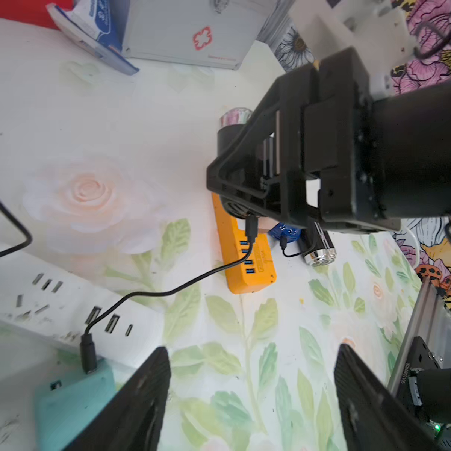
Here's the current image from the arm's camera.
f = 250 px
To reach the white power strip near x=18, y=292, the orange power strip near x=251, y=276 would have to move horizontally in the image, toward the left.
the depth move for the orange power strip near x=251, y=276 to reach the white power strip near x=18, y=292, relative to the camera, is closer
